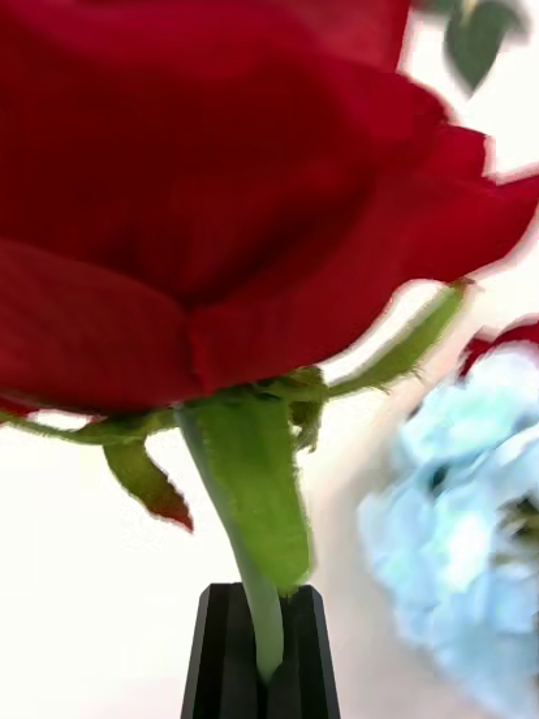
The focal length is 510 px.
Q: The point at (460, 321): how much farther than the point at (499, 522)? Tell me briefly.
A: It's 0.109m deeper.
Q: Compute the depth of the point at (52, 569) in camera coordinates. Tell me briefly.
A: Roughly 0.275m from the viewpoint.
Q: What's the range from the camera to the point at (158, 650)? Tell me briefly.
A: About 0.275m from the camera.
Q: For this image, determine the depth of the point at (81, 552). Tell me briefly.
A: Roughly 0.279m from the viewpoint.
